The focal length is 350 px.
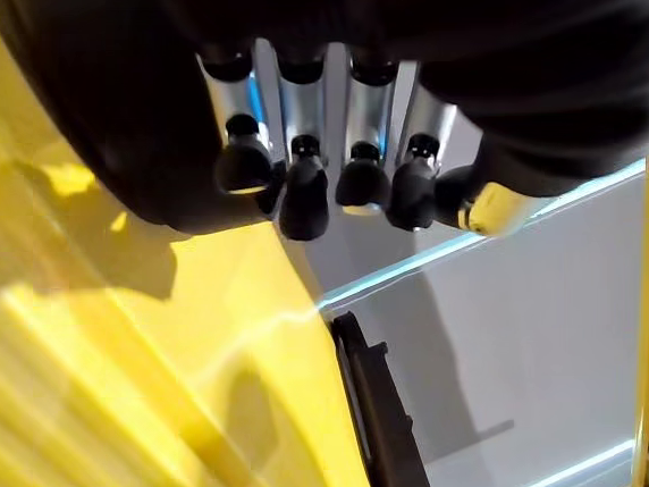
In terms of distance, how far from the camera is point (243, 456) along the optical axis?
12.6 cm

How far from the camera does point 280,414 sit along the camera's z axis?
0.584 ft

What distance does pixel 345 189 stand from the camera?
0.11 m

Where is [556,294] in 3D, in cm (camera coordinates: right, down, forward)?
(61.8, 13.7, 93.4)

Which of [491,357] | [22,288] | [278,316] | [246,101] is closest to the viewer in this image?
[22,288]

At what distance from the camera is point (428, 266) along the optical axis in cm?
91.1

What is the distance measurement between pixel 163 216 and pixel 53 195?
0.132 ft

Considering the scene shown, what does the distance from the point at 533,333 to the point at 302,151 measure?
3.485 ft

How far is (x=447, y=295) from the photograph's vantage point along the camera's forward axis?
932mm

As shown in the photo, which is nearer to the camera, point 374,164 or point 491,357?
point 374,164

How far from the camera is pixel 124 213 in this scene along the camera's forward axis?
12.2 cm

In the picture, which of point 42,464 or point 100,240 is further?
point 100,240

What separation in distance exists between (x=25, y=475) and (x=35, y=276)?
0.04m

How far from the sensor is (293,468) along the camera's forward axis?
0.16m

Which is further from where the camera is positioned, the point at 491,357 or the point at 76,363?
the point at 491,357

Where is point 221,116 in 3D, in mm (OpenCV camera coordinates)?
(-29, -36, 104)

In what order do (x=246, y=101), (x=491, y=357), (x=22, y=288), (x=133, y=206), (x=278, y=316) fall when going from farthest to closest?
(x=491, y=357) > (x=278, y=316) > (x=133, y=206) > (x=246, y=101) > (x=22, y=288)

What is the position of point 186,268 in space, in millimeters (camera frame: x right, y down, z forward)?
(-57, 10, 147)

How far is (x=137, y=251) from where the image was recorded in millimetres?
120

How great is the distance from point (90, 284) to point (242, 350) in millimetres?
88

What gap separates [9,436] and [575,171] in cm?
13.0

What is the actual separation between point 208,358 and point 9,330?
0.215 ft

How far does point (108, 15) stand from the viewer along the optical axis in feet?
0.33
